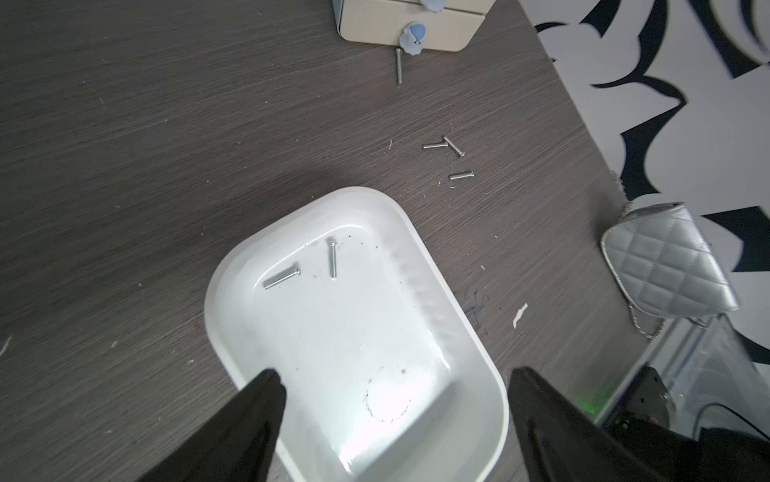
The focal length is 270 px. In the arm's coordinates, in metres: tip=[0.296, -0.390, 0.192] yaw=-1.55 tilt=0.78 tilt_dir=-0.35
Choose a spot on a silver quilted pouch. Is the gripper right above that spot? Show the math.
Silver quilted pouch: pixel (672, 280)
Spot straight below the gripper: (328, 335)
Gap right in the image ≈ 0.418 m
Gap up in the image ≈ 0.053 m
Image right, in the arm's axes = (cos(yaw), sin(yaw)) = (cos(-1.55), sin(-1.55)) = (0.021, -1.000)
Image up, in the arm's axes = (-sin(yaw), cos(yaw)) = (1.000, 0.021)
Move = gap right × image right + gap up × image up = 0.418 × (0.021, -1.000) + 0.053 × (1.000, 0.021) = (0.062, -0.417) m
New position = tip + move = (0.296, -0.390) + (0.062, -0.417) = (0.358, -0.807) m
Distance to move = √(0.062² + (-0.417)²) = 0.422 m
Lined up (within 0.02 m)? 0.422 ≥ 0.02, so no
